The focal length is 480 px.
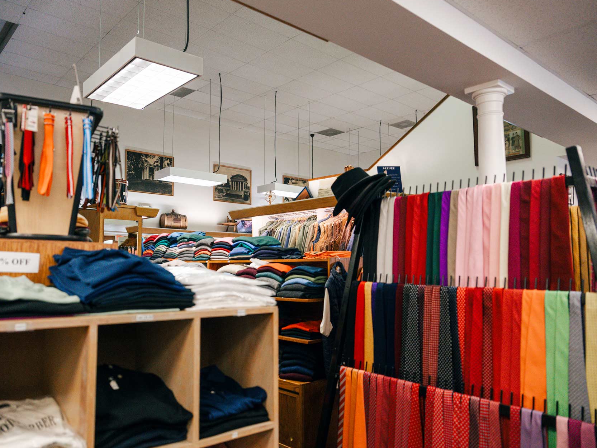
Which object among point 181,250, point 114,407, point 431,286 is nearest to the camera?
point 114,407

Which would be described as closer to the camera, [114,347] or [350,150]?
[114,347]

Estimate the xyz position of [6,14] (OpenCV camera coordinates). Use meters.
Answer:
(-3.18, -2.29, 5.15)

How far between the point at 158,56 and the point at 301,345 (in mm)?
2218

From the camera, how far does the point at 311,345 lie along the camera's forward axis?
3.39 meters

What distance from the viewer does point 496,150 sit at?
12.4 feet

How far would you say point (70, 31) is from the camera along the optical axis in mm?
5485

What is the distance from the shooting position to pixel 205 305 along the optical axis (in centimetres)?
149

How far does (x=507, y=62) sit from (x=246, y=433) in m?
3.39

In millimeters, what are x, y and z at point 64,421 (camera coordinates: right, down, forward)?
(-637, 538, 1282)

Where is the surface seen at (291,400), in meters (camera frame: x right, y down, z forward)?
(-0.05, 1.17, 3.19)

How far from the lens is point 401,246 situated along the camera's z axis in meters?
2.39

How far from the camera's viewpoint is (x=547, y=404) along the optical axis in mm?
1850

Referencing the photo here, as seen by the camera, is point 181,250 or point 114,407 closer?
point 114,407

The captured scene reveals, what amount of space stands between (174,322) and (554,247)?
4.87ft

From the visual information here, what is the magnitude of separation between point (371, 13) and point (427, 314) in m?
1.76

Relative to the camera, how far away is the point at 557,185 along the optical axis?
6.48 ft

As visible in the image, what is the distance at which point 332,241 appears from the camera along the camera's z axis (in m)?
4.08

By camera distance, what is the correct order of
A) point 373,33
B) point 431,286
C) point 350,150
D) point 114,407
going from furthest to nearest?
point 350,150
point 373,33
point 431,286
point 114,407

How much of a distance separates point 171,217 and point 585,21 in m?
6.26

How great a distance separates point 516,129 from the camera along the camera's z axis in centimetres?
588

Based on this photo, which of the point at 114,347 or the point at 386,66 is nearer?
the point at 114,347

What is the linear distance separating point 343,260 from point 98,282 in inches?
90.7
